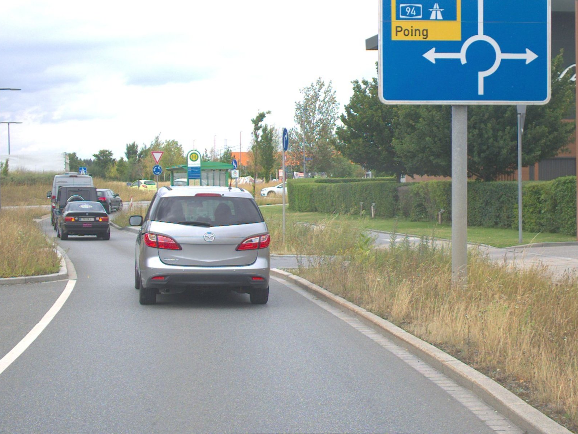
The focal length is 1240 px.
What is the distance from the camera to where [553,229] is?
1342 inches

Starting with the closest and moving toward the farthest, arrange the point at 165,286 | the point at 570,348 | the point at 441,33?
the point at 570,348, the point at 165,286, the point at 441,33

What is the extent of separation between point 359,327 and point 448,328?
2.12m

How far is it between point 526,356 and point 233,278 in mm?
6568

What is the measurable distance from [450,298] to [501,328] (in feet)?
11.8

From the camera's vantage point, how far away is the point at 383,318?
1436 centimetres

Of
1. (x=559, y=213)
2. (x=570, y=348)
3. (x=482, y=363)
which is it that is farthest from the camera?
(x=559, y=213)

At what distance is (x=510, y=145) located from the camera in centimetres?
3684

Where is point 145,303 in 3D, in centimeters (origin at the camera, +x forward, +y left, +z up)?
(1576, 182, -110)

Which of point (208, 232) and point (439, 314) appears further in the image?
point (208, 232)

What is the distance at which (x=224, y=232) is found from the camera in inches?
618

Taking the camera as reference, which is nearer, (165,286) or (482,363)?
(482,363)

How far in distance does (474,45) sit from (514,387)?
9.29 m

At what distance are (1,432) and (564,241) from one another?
77.4 ft

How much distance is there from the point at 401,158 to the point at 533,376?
39.0 metres

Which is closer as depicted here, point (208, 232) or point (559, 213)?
point (208, 232)

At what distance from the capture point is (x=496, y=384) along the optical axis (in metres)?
9.28

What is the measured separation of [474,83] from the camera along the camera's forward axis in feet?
57.8

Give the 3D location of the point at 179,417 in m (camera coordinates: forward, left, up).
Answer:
(8.51, 0.75, -1.37)

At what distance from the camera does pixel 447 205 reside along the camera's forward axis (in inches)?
1686

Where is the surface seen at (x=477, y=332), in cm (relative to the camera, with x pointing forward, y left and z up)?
(1177, -179, -109)

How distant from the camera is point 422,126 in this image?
129 ft

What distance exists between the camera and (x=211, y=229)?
1562 centimetres
